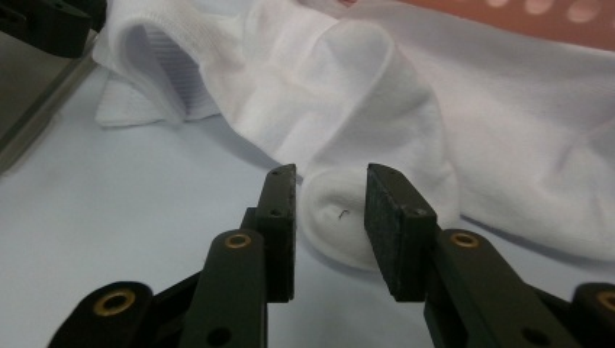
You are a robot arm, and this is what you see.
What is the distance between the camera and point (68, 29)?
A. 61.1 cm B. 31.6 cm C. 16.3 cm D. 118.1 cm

C.

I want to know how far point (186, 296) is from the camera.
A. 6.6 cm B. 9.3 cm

A.

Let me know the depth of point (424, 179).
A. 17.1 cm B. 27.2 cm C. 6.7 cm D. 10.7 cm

D.

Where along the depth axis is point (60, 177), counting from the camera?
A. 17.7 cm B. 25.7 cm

A.

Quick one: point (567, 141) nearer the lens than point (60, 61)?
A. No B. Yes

B.

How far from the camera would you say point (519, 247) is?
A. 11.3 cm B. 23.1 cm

A.

